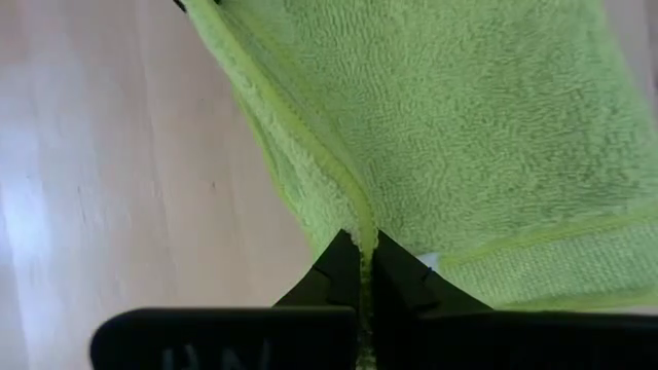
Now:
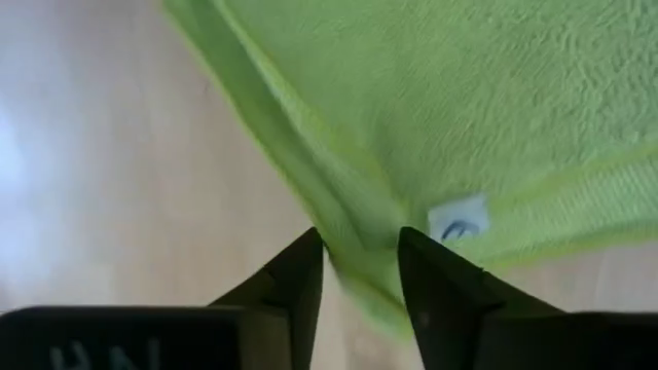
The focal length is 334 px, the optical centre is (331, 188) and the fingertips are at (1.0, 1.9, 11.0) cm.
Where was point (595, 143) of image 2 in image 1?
[530, 219]
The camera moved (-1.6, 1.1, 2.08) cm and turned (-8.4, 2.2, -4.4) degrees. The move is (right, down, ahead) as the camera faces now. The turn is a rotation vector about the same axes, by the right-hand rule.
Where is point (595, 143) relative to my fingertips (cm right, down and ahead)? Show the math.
Match in image 1: (530, 219)
Lens distortion: small
Without the rotation = (530, 219) rotated by (8.4, -2.2, 4.4) degrees = (511, 184)
Parallax in x = 511 - 595 = -84 px
Pixels from centre = 511 - 331 = 180 px
Depth = (focal length * move right - pixels from centre * move ahead) / parallax = (334 * (-1.6) - 180 * 2.08) / (-84) = (-534.4 - 374.4) / (-84) = -908.8 / (-84) = 10.8 cm
Right of the camera ≈ 8.7 cm
Down from the camera ≈ -1.5 cm
Offset = (right, down, depth) - fingertips = (8.7, -1.5, 10.8) - (1.0, 1.9, 11.0) = (7.7, -3.4, -0.2) cm
Would the fingertips close on that exact spot? no
